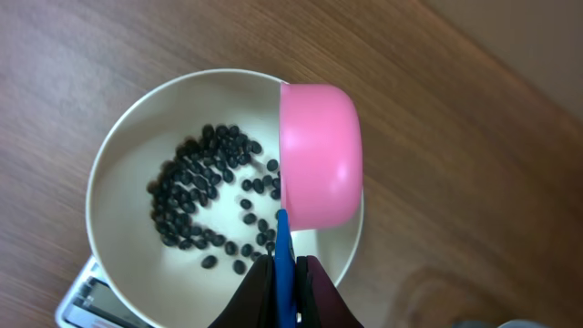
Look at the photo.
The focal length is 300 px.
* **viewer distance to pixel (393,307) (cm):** 30.8
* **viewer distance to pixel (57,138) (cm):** 25.3
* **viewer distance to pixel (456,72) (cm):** 36.8
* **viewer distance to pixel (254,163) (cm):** 24.8
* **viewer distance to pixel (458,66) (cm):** 37.0
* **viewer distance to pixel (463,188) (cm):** 34.9
